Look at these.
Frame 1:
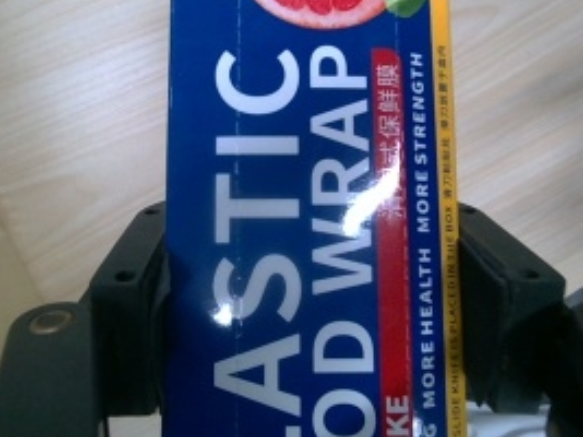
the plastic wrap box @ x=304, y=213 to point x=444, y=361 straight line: 36 millimetres
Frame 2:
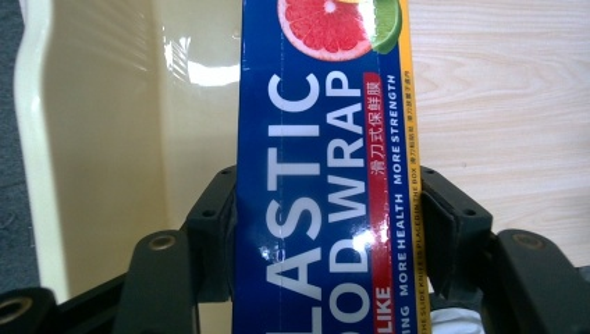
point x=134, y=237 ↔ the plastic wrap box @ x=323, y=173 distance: 168 millimetres
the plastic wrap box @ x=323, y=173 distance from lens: 85 millimetres
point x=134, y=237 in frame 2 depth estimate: 199 millimetres
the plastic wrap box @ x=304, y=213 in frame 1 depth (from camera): 85 millimetres
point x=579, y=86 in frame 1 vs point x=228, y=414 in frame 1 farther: Point x=579, y=86 in frame 1
